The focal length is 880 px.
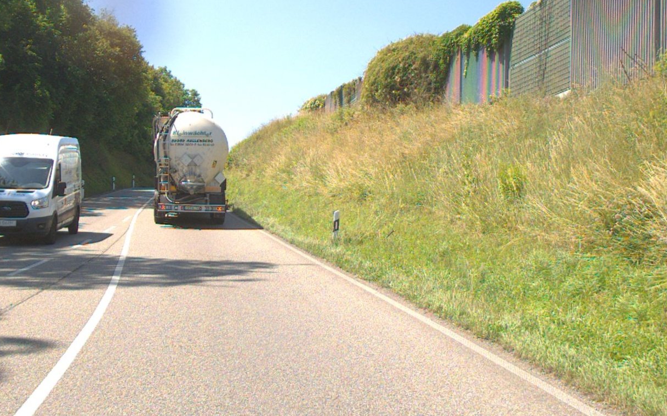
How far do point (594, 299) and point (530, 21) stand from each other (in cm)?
2104

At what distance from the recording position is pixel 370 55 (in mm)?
47062

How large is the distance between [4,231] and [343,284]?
11.4 meters

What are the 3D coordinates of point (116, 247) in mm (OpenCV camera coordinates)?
(-5289, 923, 21338)

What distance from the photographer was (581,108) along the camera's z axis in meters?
21.0

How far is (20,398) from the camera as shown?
645cm

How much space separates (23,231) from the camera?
2182 cm

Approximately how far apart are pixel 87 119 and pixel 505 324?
57.8 m

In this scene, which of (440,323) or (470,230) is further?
(470,230)

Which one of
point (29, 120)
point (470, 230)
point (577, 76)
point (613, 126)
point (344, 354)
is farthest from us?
point (29, 120)

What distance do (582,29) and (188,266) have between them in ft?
50.2

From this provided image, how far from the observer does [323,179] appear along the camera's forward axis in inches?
1364

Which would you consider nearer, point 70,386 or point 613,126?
point 70,386

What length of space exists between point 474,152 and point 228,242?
23.5ft

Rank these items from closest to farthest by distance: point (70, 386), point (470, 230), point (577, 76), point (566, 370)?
point (70, 386)
point (566, 370)
point (470, 230)
point (577, 76)

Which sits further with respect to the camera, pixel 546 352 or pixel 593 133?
pixel 593 133

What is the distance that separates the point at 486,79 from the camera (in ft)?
112

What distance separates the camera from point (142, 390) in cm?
677

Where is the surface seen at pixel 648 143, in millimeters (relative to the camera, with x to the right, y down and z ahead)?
(5127, -1005, 14742)

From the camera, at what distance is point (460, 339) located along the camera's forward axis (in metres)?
9.11

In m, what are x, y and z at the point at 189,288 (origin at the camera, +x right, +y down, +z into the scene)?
(-2.19, 1.17, 13.37)

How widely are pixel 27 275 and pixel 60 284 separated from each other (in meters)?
1.70

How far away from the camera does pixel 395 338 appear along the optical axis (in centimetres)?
916
